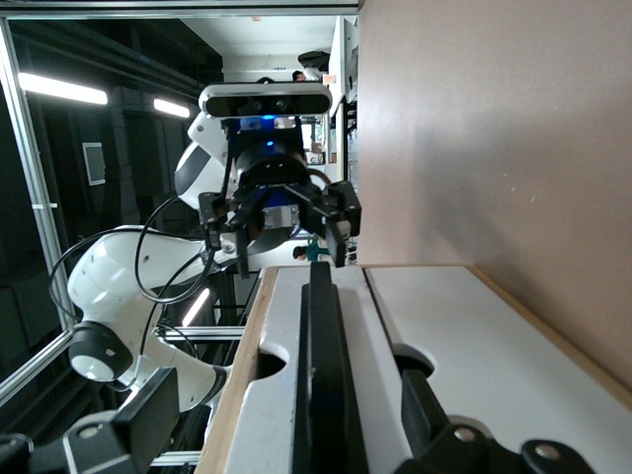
the spot at x=49, y=224 depth (from camera)	136.4 centimeters.
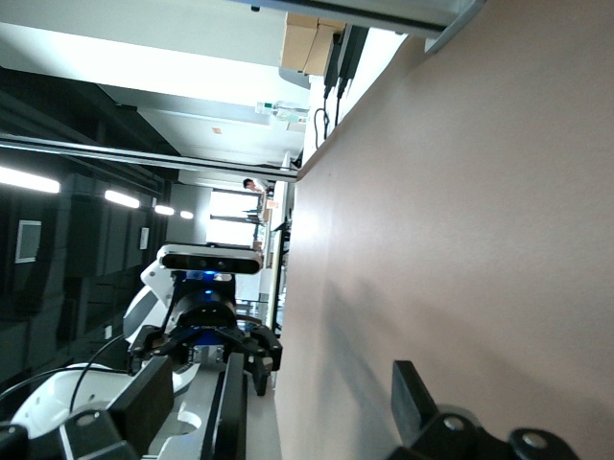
the spot at x=597, y=166 depth (from camera)	15.6 centimeters.
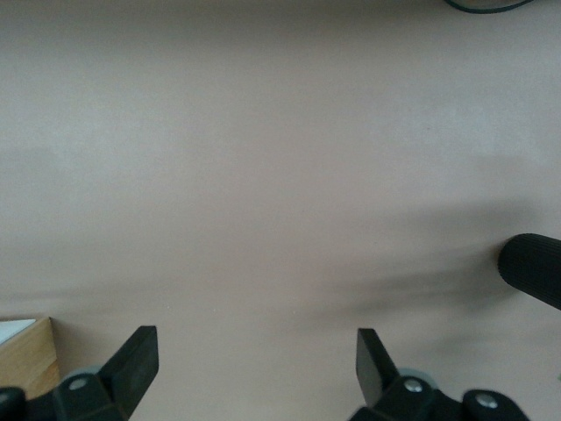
the spot at x=403, y=191 depth (from camera)	54.4 centimeters.
